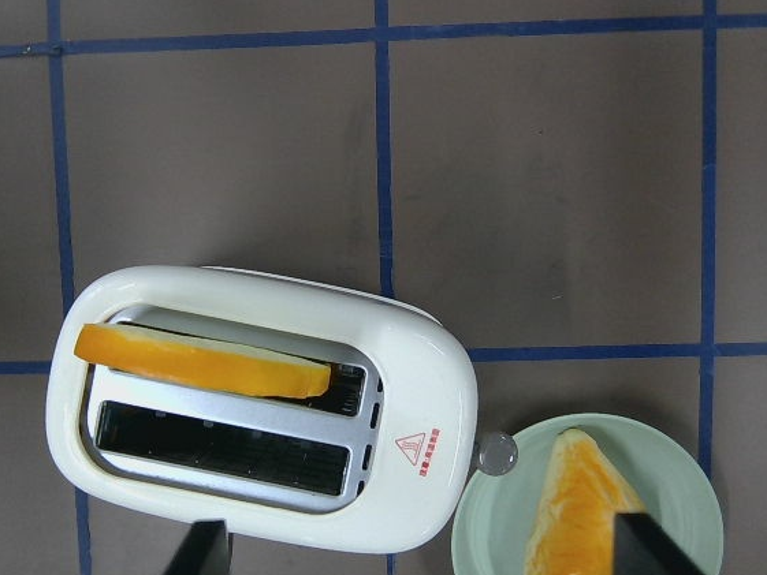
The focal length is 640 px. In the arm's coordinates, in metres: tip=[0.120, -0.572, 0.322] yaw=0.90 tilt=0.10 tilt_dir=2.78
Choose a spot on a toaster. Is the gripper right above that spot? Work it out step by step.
Toaster: pixel (408, 369)
Where the gripper would land: (403, 408)
Gap right in the picture ~ 0.002 m
Gap up in the picture ~ 0.020 m
Picture right, in the arm's axes = (cos(yaw), sin(yaw)) = (cos(0.90), sin(0.90)) = (0.622, 0.783)
Picture up, in the arm's axes = (-sin(yaw), cos(yaw)) = (-0.783, 0.622)
Move = gap right * picture right + gap up * picture up = 0.002 * (0.622, 0.783) + 0.020 * (-0.783, 0.622) = (-0.014, 0.014) m
Target = tip + move = (0.120, -0.572) + (-0.014, 0.014) = (0.106, -0.558) m
Distance to move = sqrt((-0.014)**2 + 0.014**2) = 0.01980 m
Lined up (within 0.02 m)? 0.01980 < 0.02, so yes
